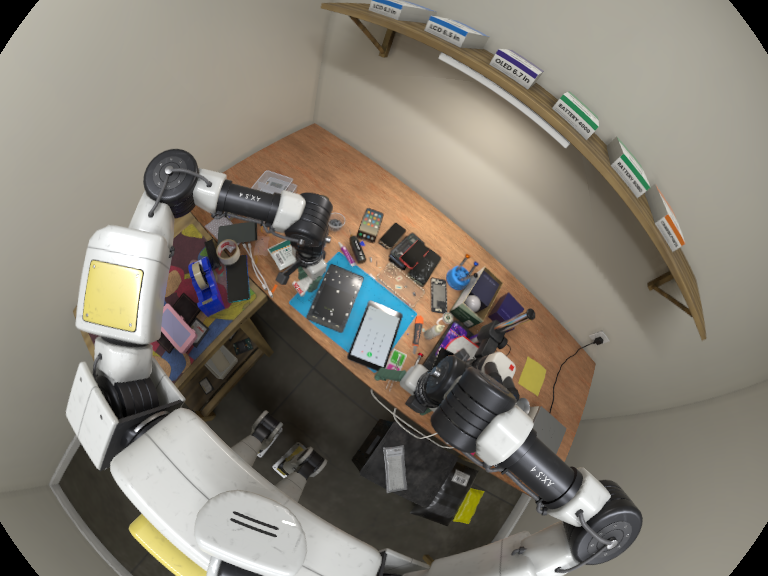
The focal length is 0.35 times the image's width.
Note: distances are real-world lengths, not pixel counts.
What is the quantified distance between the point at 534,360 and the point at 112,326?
1.29m

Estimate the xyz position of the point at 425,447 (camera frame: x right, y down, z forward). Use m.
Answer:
(0.203, 0.782, 1.160)

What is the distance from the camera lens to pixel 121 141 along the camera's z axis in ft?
1.49

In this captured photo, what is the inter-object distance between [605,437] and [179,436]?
214.2 centimetres

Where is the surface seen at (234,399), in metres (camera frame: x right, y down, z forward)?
(-0.830, 0.619, 1.259)

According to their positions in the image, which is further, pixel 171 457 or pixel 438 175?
pixel 438 175

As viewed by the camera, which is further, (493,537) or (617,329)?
(493,537)

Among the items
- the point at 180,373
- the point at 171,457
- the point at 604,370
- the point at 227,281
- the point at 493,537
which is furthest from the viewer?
the point at 493,537

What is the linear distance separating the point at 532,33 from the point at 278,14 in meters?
0.82

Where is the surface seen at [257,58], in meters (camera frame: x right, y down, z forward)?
(-0.456, -0.828, 0.652)

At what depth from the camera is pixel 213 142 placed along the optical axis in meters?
0.81

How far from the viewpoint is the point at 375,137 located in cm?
107.9

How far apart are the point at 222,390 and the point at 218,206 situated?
107.8 cm

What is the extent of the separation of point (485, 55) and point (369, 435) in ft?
5.67

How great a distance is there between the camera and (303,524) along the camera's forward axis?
0.25m

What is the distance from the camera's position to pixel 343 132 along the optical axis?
1.16m

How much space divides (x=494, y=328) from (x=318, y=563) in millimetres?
733

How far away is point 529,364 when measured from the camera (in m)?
0.97

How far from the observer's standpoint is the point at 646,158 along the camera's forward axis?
460 millimetres

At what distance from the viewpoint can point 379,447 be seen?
43.71 inches

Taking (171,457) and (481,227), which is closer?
(171,457)

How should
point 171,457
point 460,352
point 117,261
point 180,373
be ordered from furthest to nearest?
1. point 180,373
2. point 460,352
3. point 117,261
4. point 171,457

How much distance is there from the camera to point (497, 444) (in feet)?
0.81
